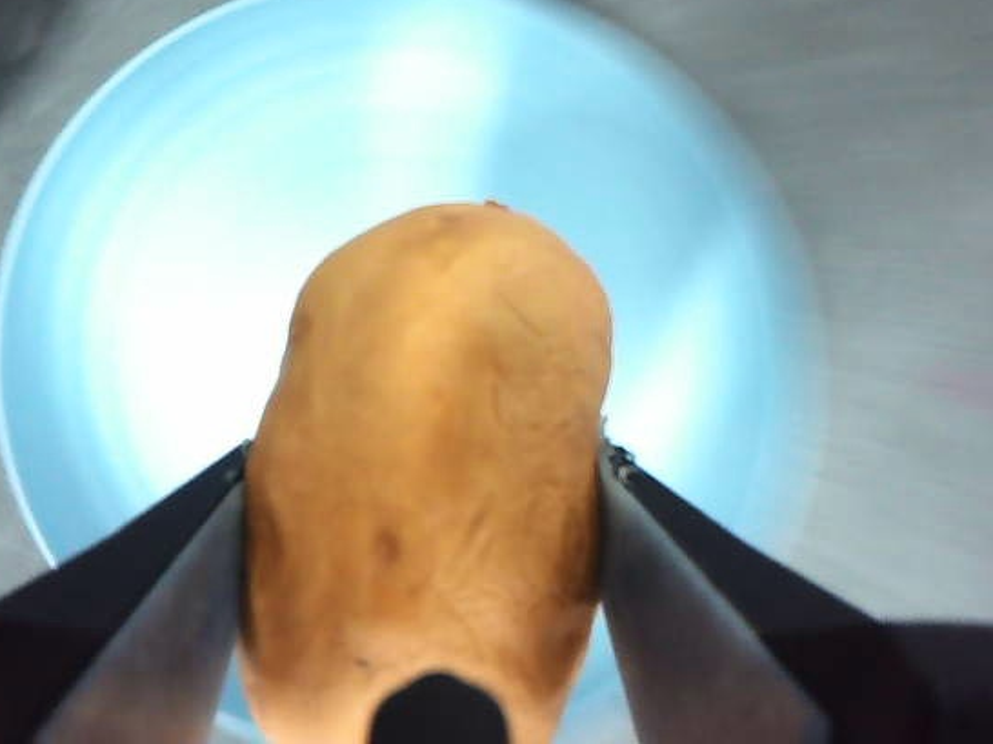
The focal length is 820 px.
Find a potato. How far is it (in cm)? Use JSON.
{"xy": [424, 506], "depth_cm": 9.8}
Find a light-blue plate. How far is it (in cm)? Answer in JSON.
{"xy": [324, 106], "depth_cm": 21.5}
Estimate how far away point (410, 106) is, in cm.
21.6
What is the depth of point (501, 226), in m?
0.115
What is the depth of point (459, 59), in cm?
21.0
